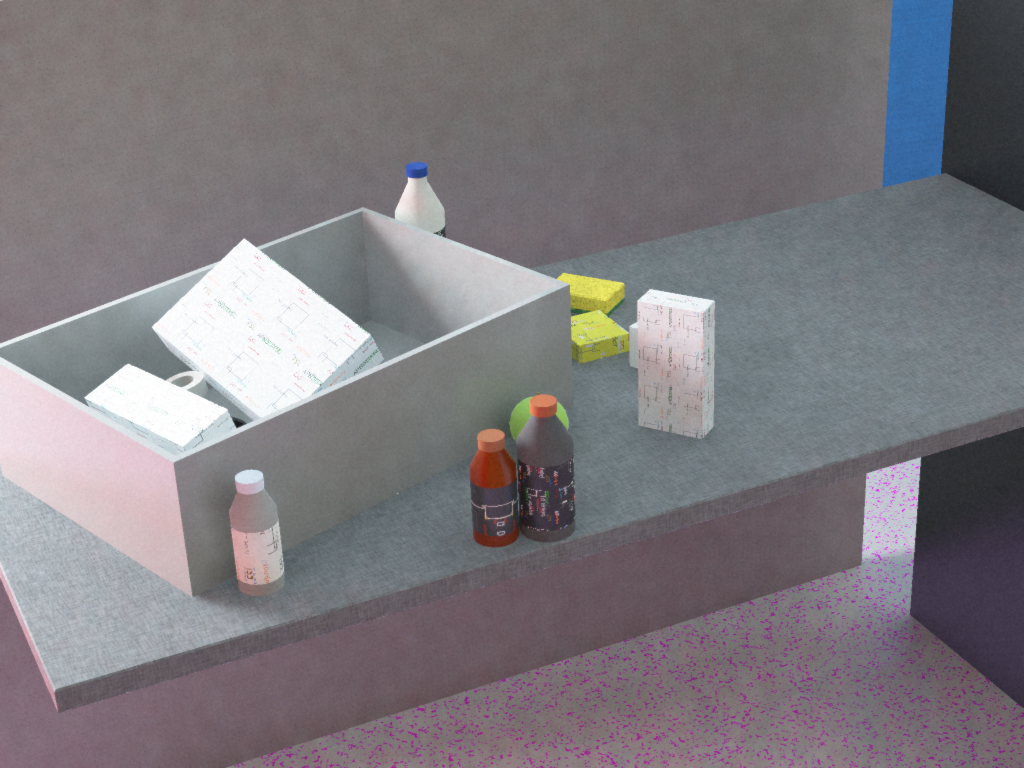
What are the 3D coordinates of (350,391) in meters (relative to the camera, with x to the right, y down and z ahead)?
(-0.183, 0.009, 2.096)

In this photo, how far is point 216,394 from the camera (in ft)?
8.03

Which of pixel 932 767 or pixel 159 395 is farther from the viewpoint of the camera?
pixel 932 767

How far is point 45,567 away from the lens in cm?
208.9

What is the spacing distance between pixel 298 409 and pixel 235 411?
374 mm

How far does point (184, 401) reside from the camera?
83.48 inches

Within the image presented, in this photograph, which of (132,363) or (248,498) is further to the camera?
(132,363)

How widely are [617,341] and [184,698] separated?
1057mm

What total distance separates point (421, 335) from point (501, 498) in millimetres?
546

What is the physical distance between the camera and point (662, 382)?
2.28 m

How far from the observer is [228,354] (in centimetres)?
224.3

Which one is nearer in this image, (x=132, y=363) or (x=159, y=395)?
(x=159, y=395)

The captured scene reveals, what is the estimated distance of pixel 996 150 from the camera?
9.605ft

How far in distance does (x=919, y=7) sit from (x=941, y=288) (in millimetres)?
2730

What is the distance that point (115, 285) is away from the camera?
2.71m

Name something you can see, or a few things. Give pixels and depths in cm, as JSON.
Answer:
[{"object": "box", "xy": [597, 337], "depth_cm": 249.7}]

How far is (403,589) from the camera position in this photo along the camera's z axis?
2022 mm

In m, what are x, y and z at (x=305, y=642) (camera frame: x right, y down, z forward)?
(-0.349, 0.437, 3.122)
